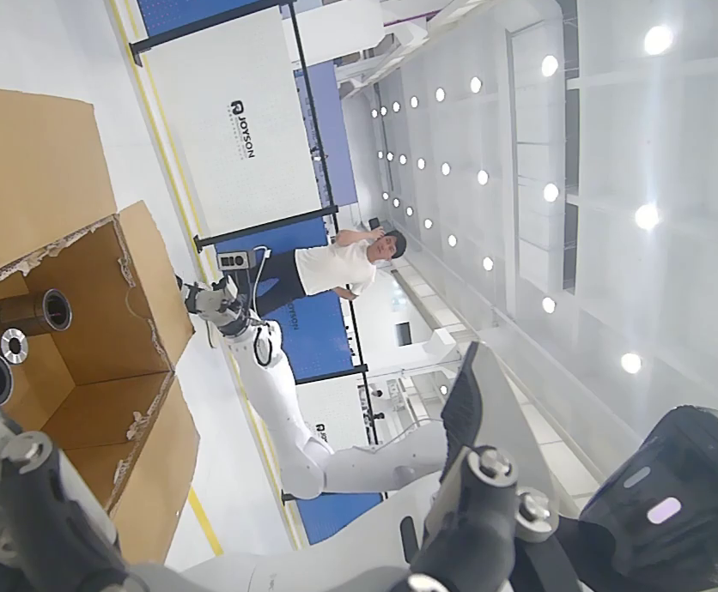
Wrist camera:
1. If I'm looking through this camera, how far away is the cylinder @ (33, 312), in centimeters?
39 cm
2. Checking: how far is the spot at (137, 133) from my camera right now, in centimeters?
250 cm
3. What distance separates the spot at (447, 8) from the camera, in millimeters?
6504 mm
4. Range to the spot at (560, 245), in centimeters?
661 cm
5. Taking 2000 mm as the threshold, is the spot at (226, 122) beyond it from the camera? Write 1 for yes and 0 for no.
1
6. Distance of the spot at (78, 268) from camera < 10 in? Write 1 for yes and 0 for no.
0
